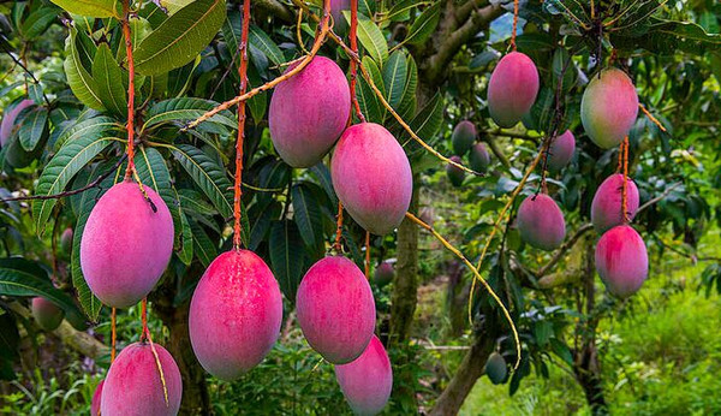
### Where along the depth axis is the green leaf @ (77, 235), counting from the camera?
1.023 m

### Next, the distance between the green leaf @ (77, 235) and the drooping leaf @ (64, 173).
0.067 m

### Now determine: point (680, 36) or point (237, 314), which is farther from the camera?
point (680, 36)

